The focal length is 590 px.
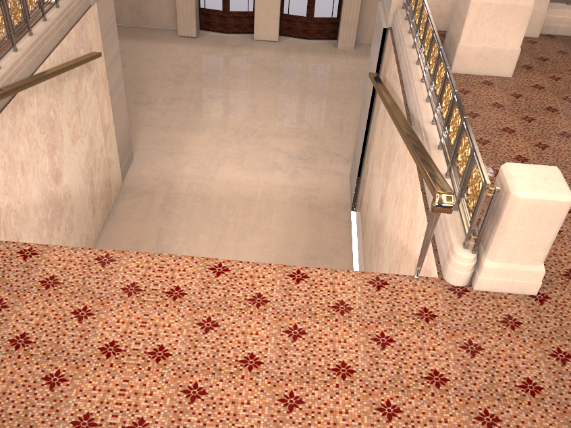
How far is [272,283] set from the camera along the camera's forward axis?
4.15 meters

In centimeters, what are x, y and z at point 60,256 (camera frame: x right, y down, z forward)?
(-162, 30, 422)

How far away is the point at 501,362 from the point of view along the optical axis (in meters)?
3.70

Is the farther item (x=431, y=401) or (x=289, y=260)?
(x=289, y=260)

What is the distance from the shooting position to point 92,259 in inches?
166

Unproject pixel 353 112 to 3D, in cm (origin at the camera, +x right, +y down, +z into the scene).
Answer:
(141, -209, 1281)

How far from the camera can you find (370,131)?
9083 mm

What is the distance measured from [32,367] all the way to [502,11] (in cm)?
597

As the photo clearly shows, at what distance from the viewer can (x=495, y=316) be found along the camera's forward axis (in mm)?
4029

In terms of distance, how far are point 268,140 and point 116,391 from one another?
344 inches

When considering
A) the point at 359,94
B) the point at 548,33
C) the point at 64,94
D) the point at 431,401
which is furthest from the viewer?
the point at 359,94

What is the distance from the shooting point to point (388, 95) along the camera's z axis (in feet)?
21.9

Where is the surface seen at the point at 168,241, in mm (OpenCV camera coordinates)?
(-1793, 422, 9065)

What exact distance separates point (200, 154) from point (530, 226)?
26.2 ft

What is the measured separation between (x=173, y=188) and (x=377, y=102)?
147 inches

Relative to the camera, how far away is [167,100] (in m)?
12.7

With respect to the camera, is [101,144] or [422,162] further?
[101,144]

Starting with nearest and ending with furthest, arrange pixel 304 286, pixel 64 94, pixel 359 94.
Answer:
pixel 304 286, pixel 64 94, pixel 359 94

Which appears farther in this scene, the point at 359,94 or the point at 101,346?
the point at 359,94

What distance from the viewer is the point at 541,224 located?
12.8 ft

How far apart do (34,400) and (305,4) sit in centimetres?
1365

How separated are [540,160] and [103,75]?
615 cm

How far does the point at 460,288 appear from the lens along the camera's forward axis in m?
4.24
